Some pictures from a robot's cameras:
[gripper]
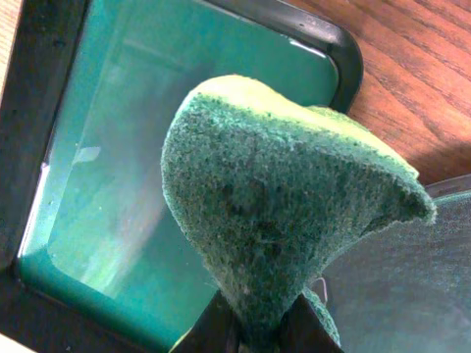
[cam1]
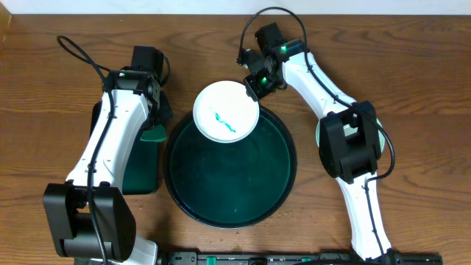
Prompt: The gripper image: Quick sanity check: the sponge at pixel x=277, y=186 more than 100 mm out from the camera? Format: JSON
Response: {"result": false}

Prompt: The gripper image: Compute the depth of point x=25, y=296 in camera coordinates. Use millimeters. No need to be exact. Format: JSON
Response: {"result_mm": 262}

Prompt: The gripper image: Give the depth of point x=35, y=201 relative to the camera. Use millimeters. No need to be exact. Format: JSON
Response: {"result_mm": 253}

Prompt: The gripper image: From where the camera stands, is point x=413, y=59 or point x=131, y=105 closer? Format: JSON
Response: {"result": "point x=413, y=59"}

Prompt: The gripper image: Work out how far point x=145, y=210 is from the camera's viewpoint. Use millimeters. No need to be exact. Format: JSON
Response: {"result_mm": 237}

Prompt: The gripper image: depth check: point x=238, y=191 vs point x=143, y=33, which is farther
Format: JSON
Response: {"result": "point x=143, y=33"}

